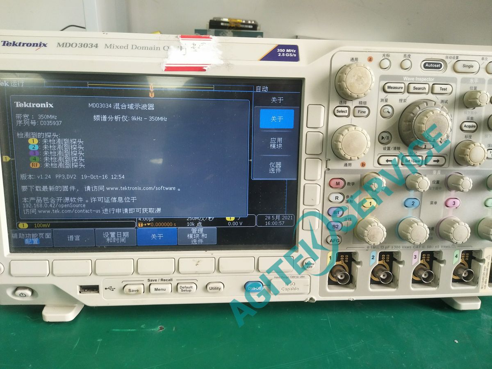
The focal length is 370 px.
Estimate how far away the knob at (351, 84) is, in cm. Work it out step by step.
Opposite edges: (334, 81), (373, 81)
Physical size: about 2.6 cm
Apparent size = 373 - 334 = 39 px
Depth = focal length * physical size / apparent size = 370 * 2.6 / 39 = 24.7 cm
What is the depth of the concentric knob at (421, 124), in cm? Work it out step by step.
Opposite edges: (398, 124), (451, 124)
Physical size: about 3.6 cm
Apparent size = 451 - 398 = 53 px
Depth = focal length * physical size / apparent size = 370 * 3.6 / 53 = 25.1 cm
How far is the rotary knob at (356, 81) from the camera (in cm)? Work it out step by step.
Opposite edges: (334, 81), (373, 81)
Physical size: about 2.6 cm
Apparent size = 373 - 334 = 39 px
Depth = focal length * physical size / apparent size = 370 * 2.6 / 39 = 24.7 cm
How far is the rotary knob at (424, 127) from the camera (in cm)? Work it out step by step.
Opposite edges: (398, 123), (451, 123)
Physical size: about 3.6 cm
Apparent size = 451 - 398 = 53 px
Depth = focal length * physical size / apparent size = 370 * 3.6 / 53 = 25.1 cm
